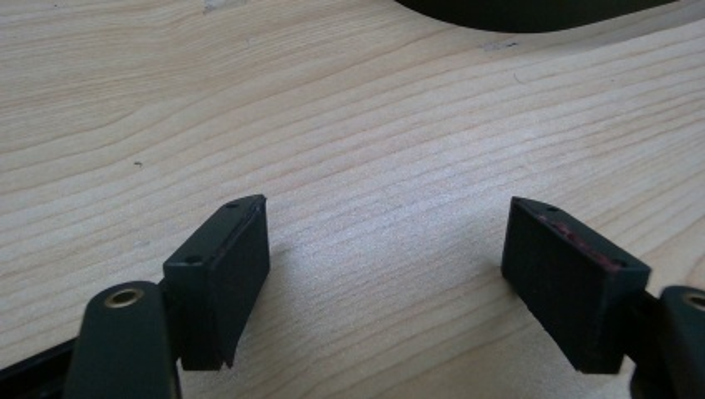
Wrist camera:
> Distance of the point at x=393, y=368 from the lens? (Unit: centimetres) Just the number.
9.6
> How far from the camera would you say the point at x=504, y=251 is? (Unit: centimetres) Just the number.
10.4
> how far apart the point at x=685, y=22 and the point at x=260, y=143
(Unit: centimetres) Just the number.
19.8
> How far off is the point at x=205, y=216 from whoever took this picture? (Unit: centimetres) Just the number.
11.6
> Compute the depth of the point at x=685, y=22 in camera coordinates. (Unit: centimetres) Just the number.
16.4
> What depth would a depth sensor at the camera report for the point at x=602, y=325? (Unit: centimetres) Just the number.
6.1
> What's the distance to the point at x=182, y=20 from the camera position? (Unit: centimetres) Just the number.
16.2
